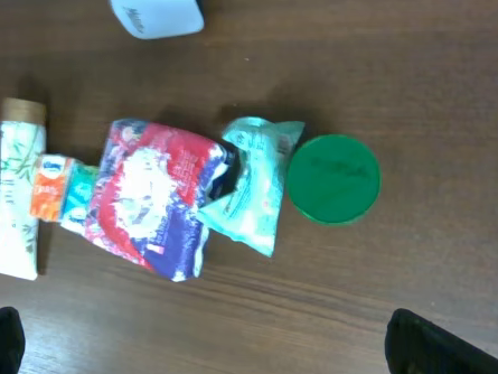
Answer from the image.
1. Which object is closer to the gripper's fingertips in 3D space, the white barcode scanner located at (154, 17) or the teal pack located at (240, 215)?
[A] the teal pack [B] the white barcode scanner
A
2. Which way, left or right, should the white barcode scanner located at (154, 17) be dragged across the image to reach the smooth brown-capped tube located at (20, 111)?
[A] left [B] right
A
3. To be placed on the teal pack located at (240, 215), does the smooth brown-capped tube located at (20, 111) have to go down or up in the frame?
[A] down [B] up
A
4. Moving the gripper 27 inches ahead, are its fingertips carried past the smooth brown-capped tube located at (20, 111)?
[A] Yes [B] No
A
